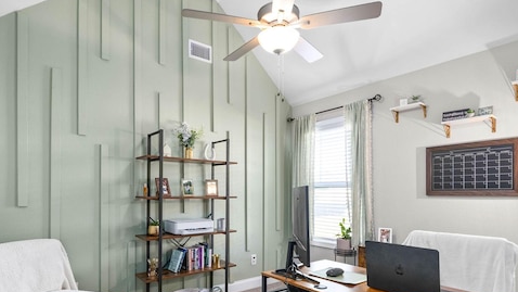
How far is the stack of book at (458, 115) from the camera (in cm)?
300.0
